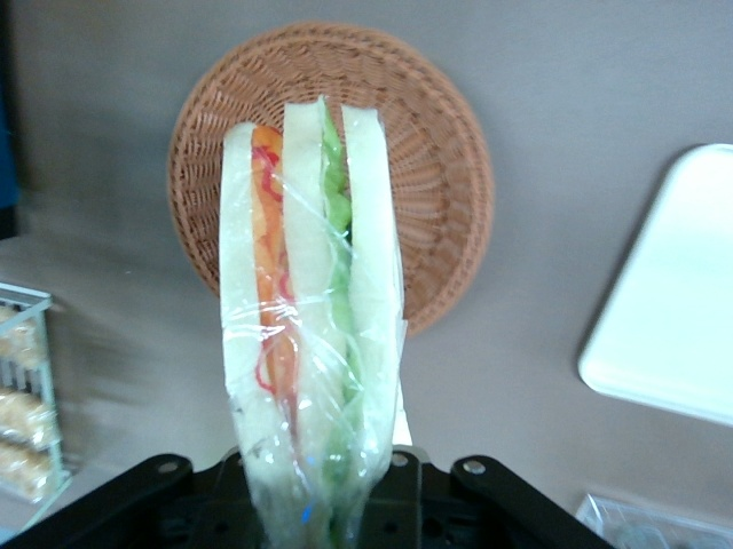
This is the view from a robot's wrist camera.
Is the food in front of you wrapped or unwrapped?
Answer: It is wrapped in clear plastic.
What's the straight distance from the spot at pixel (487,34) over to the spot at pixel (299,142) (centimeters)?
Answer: 32.8
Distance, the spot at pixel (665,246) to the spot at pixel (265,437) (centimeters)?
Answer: 44.7
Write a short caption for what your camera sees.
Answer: Wrapped sandwich above a round wicker basket
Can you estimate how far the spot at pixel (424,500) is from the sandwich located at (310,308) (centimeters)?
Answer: 5.2
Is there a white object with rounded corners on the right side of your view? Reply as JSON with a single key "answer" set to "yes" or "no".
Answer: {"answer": "yes"}
